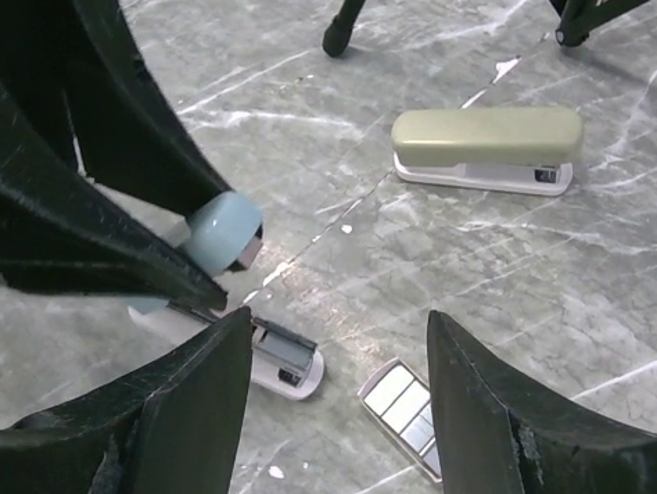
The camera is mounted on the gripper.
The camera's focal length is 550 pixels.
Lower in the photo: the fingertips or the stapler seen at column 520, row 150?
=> the fingertips
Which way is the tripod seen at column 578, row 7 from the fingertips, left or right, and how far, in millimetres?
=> 142 to the right
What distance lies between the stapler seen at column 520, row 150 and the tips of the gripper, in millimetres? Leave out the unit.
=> 187
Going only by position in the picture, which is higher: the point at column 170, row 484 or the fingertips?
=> the fingertips
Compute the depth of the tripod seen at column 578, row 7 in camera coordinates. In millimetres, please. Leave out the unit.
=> 338
